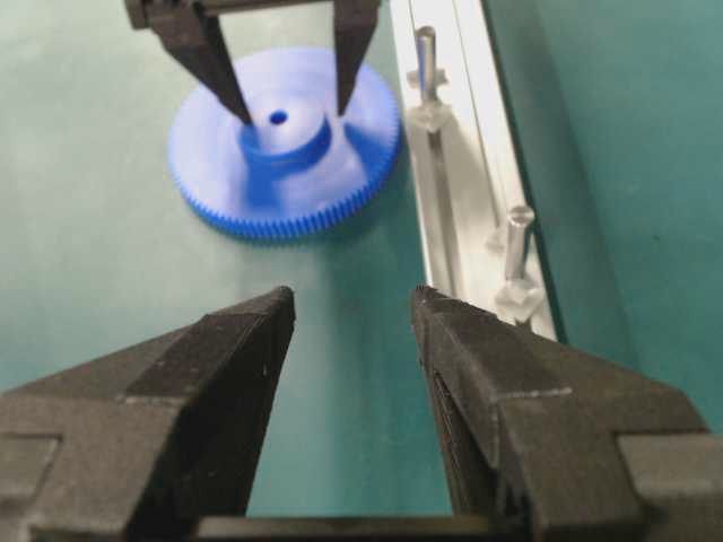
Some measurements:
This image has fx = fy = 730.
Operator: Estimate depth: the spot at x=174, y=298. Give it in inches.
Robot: Somewhere near 17in.
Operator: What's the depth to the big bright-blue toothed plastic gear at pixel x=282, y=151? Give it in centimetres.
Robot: Around 43cm.
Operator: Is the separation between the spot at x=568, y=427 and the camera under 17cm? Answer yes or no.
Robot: yes
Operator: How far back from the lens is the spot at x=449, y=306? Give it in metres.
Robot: It's roughly 0.14m from the lens.
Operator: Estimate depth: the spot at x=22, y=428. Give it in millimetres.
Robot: The camera is 79mm from the spot at x=22, y=428.
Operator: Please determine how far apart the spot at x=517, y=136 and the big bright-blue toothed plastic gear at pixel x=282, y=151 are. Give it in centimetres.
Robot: Around 14cm, point to point.
